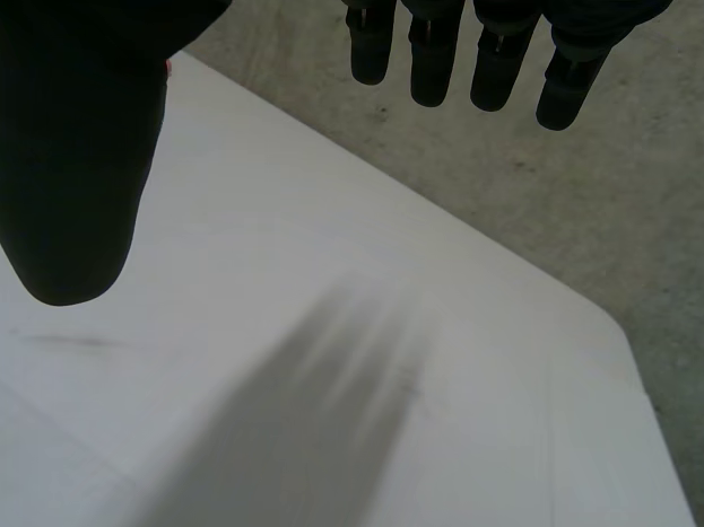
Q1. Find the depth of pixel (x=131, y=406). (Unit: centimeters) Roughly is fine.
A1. Close to 22 centimeters.

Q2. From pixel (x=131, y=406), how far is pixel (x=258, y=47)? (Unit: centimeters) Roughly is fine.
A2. The distance is about 59 centimeters.

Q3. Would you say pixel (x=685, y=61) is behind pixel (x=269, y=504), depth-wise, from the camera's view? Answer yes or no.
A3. Yes.

